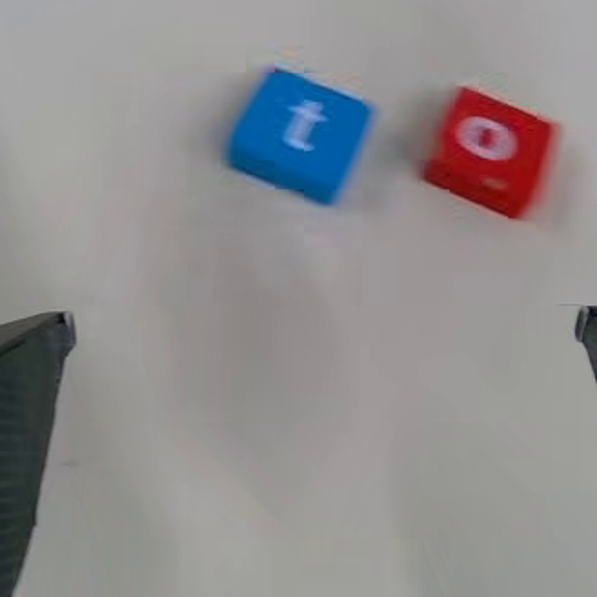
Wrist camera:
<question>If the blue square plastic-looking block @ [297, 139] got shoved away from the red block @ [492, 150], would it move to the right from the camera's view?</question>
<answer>no</answer>
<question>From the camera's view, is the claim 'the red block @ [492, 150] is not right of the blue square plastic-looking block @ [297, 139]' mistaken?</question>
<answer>yes</answer>
